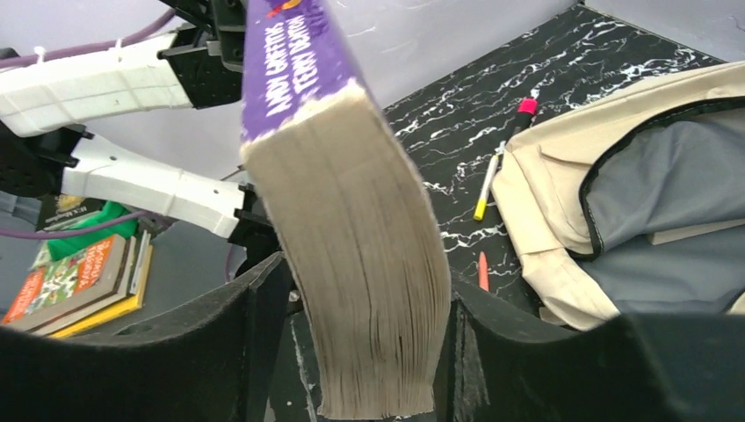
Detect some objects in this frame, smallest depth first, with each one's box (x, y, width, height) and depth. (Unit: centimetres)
- beige fabric bag: [492, 62, 253, 268], 51.6 cm
- green object: [47, 201, 90, 60], 76.2 cm

